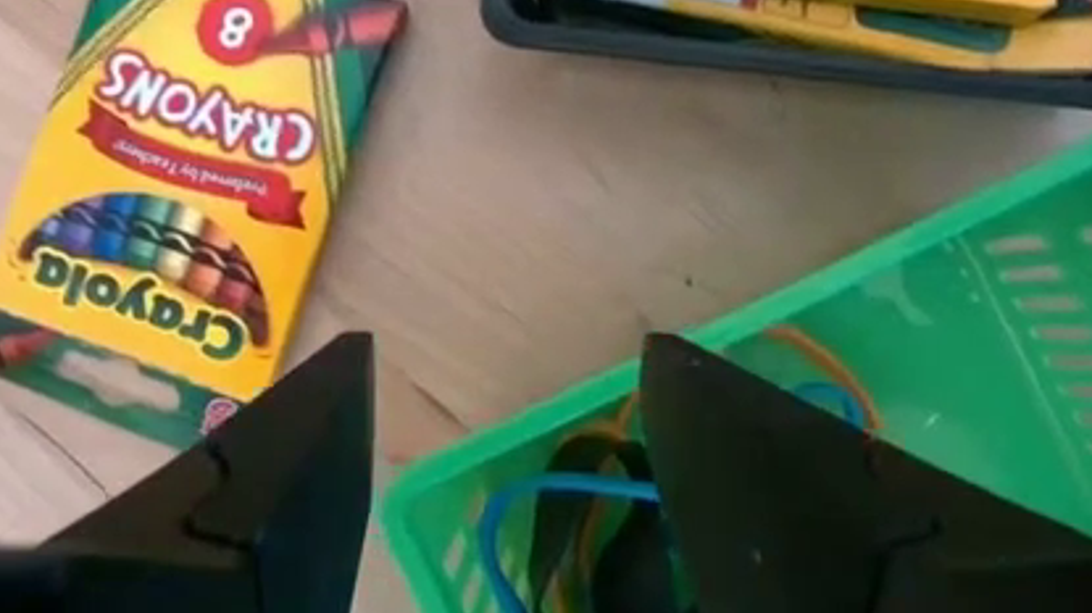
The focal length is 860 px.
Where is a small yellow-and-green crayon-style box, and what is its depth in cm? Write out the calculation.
Position in the image: (182, 177)
Opposite edges: (40, 135), (322, 237)
Size in the image = sqrt((322 - 40)^2 + (237 - 135)^2) = 300 px
Physical size ≈ 6.9 cm
Depth = focal length * physical size / size in the image = 860 * 6.9 / 300 = 19.8 cm
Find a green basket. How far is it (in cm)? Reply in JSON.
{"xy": [1053, 330], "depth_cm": 18.4}
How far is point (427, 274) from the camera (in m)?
0.202
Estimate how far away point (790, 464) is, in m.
0.072
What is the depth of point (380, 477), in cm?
20.0
